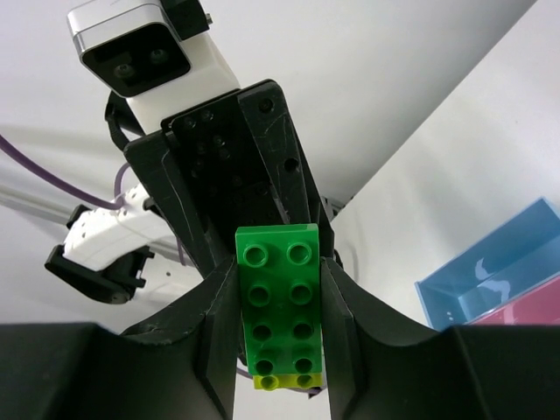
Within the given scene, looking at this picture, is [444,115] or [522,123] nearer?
[522,123]

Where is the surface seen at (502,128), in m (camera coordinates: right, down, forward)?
(0.304, -0.121, 0.480)

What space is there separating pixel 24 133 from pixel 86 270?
49.8 cm

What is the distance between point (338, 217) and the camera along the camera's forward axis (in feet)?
2.556

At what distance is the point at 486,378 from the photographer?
3.2 cm

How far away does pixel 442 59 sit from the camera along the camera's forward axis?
2.203 ft

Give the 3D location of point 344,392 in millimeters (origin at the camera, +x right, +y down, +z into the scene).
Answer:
(14, 44, 85)

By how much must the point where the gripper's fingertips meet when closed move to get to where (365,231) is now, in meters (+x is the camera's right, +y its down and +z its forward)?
(0.156, 0.012, 0.521)

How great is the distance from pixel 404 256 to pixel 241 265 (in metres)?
0.477

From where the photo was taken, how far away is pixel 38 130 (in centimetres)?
73.5

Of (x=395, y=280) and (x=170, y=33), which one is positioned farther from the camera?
(x=395, y=280)

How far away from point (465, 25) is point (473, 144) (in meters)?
0.275

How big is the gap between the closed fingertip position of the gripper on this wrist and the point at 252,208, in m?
0.068

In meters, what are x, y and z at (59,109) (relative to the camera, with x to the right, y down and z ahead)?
(-0.467, -0.215, 0.702)

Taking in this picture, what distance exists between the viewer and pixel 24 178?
0.778 metres

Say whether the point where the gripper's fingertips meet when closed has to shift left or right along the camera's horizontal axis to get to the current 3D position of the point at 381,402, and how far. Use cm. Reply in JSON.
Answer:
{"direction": "right", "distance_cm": 2.0}

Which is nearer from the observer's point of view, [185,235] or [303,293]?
[303,293]

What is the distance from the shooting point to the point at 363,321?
0.077 metres

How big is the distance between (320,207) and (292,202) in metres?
0.042

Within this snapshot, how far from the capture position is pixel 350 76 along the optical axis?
27.34 inches

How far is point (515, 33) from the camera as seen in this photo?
52.2 centimetres

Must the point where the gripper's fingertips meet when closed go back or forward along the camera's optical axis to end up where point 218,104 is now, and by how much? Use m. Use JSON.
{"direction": "forward", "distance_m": 0.032}

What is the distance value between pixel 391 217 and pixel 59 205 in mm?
770

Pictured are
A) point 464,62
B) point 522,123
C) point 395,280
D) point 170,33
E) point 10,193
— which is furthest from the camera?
point 10,193

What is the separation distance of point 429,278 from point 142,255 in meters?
0.392

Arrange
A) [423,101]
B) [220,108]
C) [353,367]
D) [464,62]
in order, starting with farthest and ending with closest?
[423,101]
[464,62]
[220,108]
[353,367]

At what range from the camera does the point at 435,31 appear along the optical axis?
63.7 centimetres
